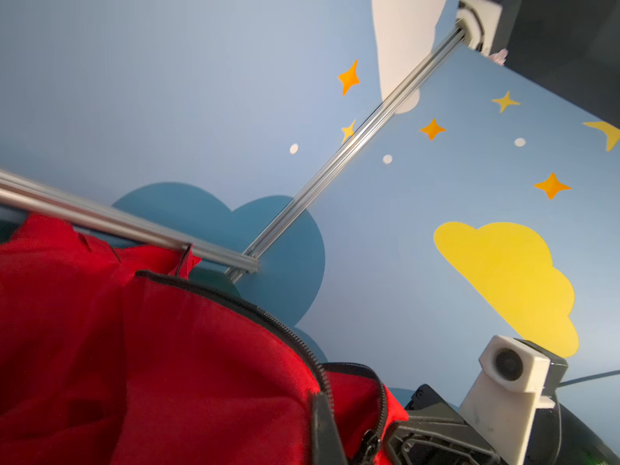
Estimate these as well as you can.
Seen from the camera, the spot at pixel 195,186 lies further off than the spot at pixel 279,40 by about 79 mm.
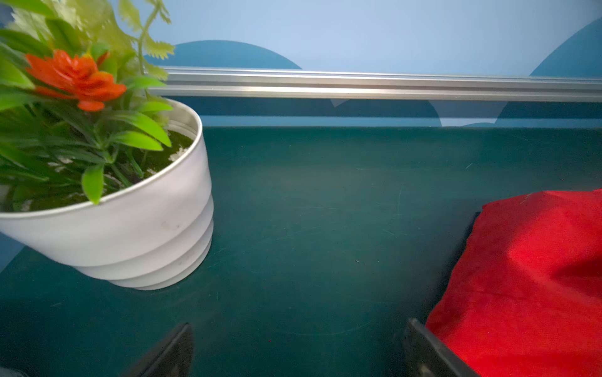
Seen from the camera, the spot at pixel 104,289 lies further off than the spot at pixel 49,227 by about 85 mm.
